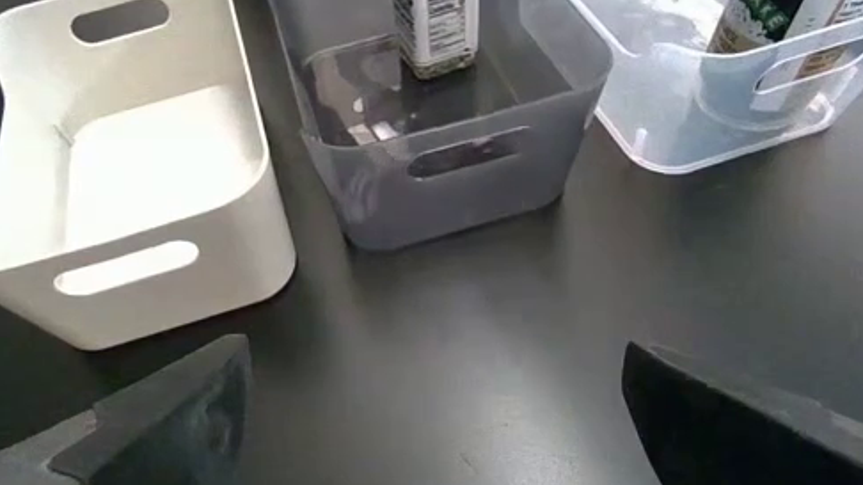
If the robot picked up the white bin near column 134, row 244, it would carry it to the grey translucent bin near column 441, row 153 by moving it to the right in the frame.
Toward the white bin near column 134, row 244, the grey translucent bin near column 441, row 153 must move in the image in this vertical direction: down.
